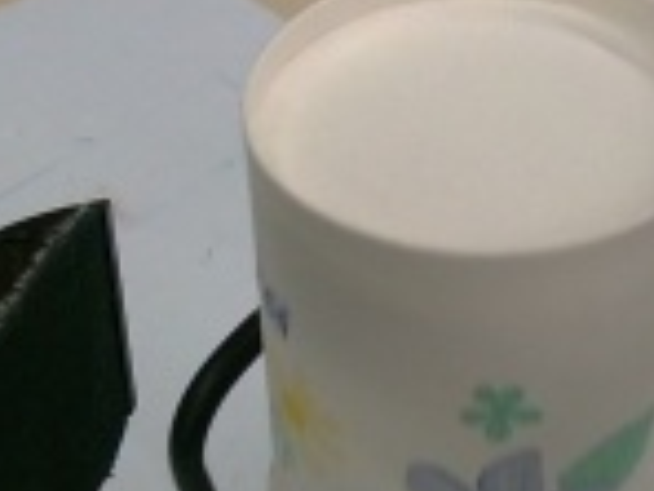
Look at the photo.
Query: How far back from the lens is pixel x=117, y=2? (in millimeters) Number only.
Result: 499
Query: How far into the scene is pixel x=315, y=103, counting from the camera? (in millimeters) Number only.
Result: 108
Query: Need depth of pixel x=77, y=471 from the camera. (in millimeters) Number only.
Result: 97
